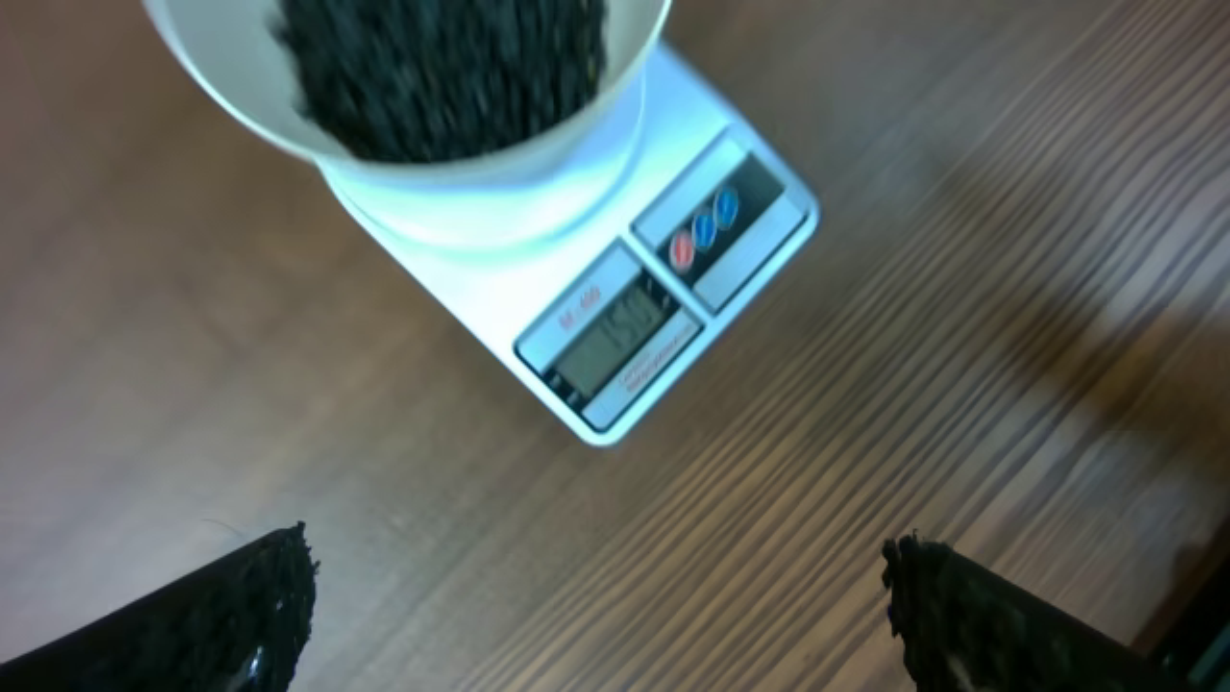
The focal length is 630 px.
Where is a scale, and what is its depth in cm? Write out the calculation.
Position in the image: (600, 262)
Edge pixels: (459, 318), (695, 75)
Size in pixels = √((695 - 459)² + (318 - 75)²) = 339 px
Physical size ≈ 15.1 cm
Depth = focal length × physical size / size in pixels = 630 × 15.1 / 339 = 28.1 cm
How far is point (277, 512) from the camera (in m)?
0.274
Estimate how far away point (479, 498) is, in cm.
28.1
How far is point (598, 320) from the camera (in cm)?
27.1
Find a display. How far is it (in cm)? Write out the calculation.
Position in the image: (621, 329)
Edge pixels: (570, 384), (650, 298)
Size in pixels = √((650 - 570)² + (384 - 298)²) = 117 px
Physical size ≈ 5.1 cm
Depth = focal length × physical size / size in pixels = 630 × 5.1 / 117 = 27.5 cm
